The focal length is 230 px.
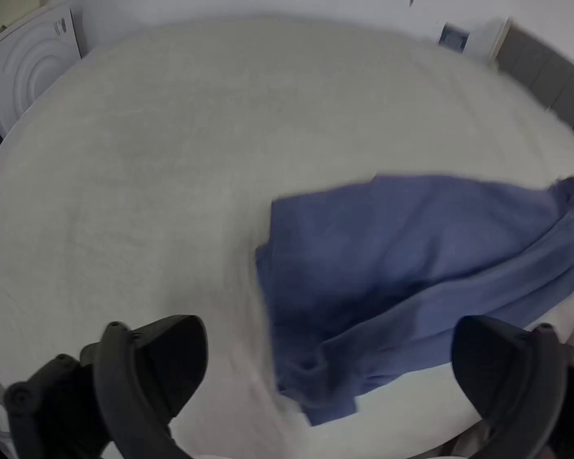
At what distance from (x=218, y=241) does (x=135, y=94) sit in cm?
33.4

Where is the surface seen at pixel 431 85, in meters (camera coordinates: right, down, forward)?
(0.302, -0.309, 0.361)

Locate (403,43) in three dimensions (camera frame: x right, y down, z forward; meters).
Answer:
(0.382, -0.644, 0.549)

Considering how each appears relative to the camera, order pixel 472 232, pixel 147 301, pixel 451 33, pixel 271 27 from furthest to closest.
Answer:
pixel 451 33
pixel 271 27
pixel 472 232
pixel 147 301

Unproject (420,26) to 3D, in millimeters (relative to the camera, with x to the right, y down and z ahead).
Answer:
(593, -966, 671)

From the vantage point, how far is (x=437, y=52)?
1.855ft

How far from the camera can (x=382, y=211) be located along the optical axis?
0.193 meters

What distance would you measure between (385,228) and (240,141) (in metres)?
0.176

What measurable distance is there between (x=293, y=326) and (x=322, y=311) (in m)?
0.024

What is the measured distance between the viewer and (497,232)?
0.601 ft

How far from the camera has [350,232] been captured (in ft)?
0.606

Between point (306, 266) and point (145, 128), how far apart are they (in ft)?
0.888

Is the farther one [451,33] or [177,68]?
[451,33]

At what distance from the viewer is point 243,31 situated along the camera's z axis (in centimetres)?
48.5

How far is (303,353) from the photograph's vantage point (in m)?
0.147

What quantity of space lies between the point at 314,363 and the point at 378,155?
0.718 ft

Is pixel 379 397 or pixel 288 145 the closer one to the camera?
pixel 379 397

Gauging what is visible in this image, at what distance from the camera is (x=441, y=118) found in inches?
11.61

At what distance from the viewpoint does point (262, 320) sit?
0.525ft

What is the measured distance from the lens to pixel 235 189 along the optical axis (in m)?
0.211

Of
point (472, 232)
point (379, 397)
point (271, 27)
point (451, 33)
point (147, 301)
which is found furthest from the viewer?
point (451, 33)

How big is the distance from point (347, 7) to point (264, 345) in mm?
1171
